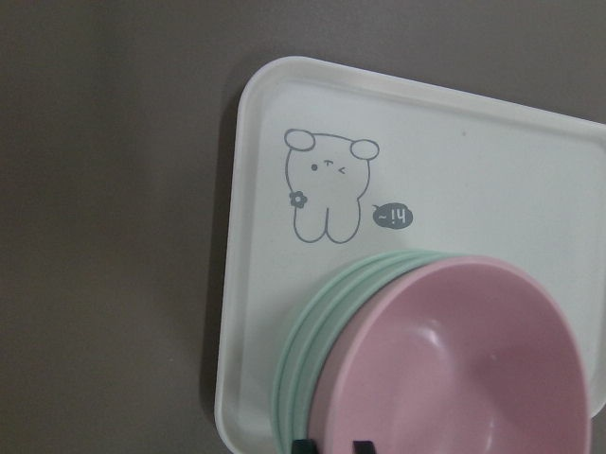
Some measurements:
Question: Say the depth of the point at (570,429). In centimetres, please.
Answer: ~21.3 cm

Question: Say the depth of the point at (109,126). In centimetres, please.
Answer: ~21.3 cm

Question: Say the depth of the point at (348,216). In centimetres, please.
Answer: ~26.1 cm

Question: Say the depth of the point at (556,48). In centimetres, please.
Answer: ~31.0 cm

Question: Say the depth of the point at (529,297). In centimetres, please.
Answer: ~22.6 cm

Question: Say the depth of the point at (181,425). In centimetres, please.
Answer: ~23.4 cm

